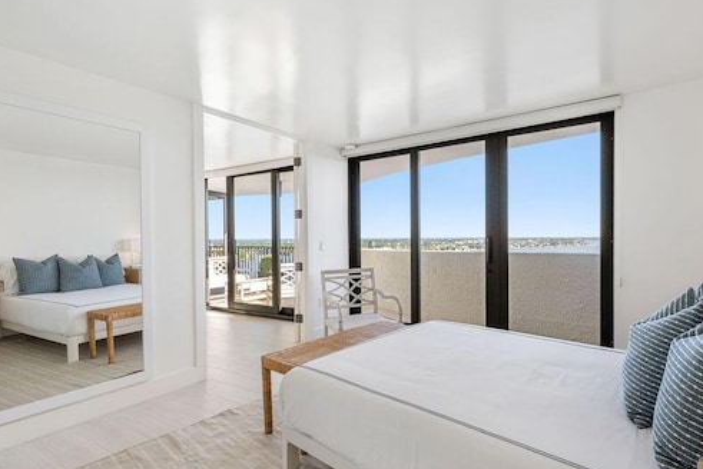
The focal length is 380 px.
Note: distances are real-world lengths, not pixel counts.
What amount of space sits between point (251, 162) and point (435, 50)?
409cm

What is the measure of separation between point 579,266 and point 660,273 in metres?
0.69

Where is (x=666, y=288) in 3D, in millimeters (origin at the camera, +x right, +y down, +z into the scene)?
(2434, 414, 2703)

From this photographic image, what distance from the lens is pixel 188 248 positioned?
3.37 m

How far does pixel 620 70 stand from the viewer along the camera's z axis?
8.12ft

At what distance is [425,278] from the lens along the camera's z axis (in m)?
4.48

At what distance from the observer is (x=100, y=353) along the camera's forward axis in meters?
2.90

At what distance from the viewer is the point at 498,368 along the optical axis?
1.76 metres

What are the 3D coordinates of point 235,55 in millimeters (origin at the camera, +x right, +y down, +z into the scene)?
(-701, -1109, 2433)

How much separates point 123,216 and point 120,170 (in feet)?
1.12

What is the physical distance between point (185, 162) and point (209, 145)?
1.57 m

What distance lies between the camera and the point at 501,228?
369 centimetres

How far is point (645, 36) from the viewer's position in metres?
2.04

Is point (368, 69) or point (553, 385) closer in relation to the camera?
point (553, 385)

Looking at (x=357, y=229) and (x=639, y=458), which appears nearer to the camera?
(x=639, y=458)

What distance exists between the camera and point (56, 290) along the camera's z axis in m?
2.81

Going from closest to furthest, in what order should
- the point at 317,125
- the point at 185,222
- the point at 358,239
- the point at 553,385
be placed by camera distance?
1. the point at 553,385
2. the point at 185,222
3. the point at 317,125
4. the point at 358,239

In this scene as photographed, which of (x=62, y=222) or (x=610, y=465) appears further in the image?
(x=62, y=222)

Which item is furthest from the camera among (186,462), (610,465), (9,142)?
(9,142)

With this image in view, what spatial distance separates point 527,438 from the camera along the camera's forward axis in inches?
45.0

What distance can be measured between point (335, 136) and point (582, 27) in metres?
2.81

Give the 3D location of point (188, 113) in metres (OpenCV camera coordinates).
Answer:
(-1.36, -1.02, 3.36)

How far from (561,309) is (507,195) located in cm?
123
